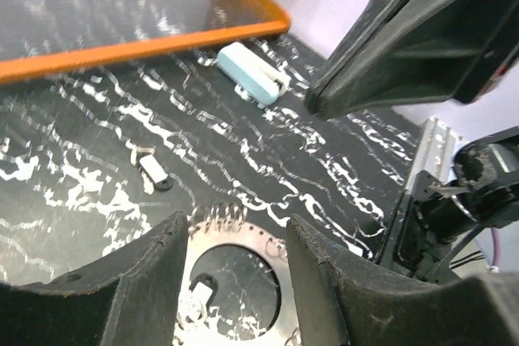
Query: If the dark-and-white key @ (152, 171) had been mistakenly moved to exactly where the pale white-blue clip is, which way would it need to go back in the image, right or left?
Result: left
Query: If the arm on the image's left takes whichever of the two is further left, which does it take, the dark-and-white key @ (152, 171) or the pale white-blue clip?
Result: the dark-and-white key
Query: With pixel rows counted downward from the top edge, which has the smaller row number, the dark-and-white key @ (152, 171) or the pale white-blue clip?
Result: the pale white-blue clip
